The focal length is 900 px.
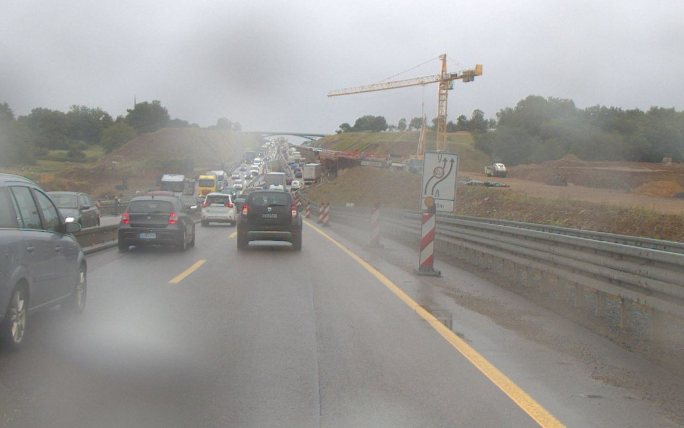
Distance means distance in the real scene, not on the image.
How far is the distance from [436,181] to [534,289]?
15931mm

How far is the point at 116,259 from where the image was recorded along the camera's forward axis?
66.0 ft

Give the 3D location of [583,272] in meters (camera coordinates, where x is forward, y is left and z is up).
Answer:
(13.29, -3.50, -0.80)

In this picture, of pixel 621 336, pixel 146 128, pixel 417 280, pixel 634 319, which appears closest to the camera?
pixel 621 336

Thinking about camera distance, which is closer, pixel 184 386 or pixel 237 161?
pixel 184 386

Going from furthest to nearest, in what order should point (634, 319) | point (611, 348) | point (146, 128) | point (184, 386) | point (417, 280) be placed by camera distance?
point (146, 128), point (417, 280), point (634, 319), point (611, 348), point (184, 386)

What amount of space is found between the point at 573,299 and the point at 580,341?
4.44 m

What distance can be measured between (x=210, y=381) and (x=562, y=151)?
25514 mm

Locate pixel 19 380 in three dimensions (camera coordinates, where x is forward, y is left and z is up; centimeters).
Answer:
(722, 261, -128)

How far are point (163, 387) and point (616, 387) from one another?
3.66m

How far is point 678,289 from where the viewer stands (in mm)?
9737

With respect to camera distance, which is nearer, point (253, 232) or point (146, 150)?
point (146, 150)

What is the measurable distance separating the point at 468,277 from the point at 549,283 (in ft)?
5.24

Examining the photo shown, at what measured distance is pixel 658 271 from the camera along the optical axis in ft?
33.7

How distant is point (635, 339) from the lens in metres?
10.5

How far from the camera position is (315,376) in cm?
750

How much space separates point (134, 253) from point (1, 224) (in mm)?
15039

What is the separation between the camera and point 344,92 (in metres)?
28.0

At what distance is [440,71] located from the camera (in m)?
18.0

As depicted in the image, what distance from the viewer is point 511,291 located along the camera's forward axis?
17941 mm

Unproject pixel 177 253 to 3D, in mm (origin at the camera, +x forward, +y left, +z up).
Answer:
(22588, 4148, -948)

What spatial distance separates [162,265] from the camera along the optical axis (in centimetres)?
1884

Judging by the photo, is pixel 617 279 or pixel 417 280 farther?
pixel 417 280
